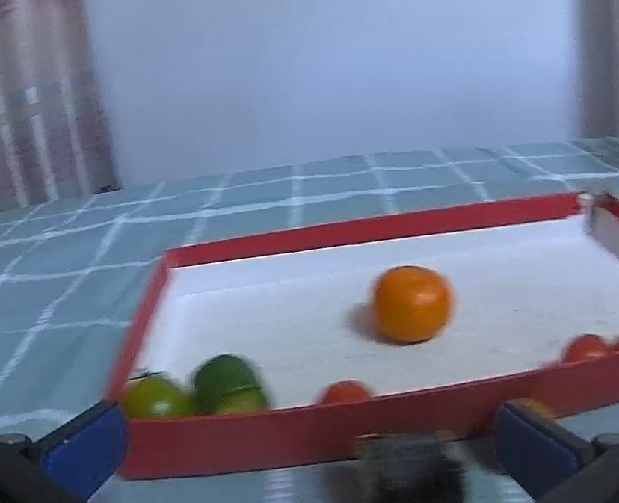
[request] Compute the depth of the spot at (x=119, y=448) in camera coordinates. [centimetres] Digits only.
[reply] 12.5
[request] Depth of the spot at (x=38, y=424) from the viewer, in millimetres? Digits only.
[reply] 251
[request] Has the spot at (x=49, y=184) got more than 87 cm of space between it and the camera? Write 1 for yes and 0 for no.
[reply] 1
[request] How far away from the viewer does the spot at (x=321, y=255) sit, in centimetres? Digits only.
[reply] 37.7
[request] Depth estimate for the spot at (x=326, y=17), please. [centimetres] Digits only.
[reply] 111.0
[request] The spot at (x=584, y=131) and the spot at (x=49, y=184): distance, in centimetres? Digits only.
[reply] 121.8
